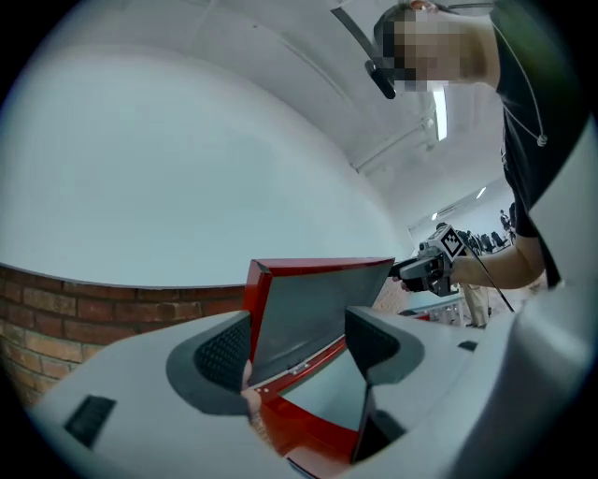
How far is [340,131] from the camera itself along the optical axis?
5.415 feet

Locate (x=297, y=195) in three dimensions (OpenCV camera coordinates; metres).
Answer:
(-0.007, -0.192, 0.607)

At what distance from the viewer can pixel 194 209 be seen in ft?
0.956

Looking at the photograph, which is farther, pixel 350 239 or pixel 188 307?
pixel 350 239

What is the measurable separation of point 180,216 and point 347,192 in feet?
3.871

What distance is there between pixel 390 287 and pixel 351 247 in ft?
3.884

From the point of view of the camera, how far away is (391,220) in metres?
2.696

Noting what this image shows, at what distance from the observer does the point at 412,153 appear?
84.98 inches

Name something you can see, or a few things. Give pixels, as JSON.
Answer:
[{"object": "lid", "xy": [318, 299]}]

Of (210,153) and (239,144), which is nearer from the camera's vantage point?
(210,153)

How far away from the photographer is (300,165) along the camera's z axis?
2.471 ft

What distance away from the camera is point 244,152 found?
479mm

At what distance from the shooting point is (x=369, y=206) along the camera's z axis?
157.5cm

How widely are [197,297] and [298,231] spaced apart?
39.0 centimetres

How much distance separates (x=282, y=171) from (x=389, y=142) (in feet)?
6.197

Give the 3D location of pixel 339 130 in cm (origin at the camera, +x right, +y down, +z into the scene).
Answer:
(56.4, -151.5, 163.6)

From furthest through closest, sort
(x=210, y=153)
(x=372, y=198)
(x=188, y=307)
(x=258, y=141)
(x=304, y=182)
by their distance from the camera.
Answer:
(x=372, y=198) → (x=304, y=182) → (x=258, y=141) → (x=210, y=153) → (x=188, y=307)

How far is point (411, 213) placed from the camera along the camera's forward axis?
9.228ft
